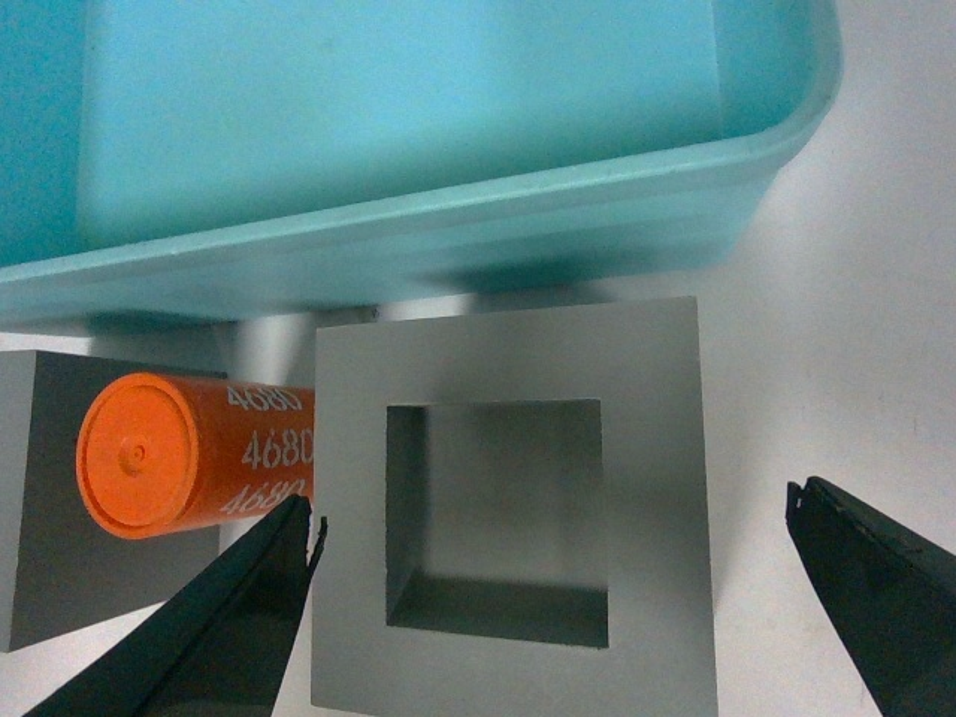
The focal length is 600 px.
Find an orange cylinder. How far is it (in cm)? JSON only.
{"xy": [177, 451], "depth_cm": 16.4}
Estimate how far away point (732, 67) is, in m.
0.18
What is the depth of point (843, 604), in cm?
8.8
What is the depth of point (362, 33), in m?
0.25
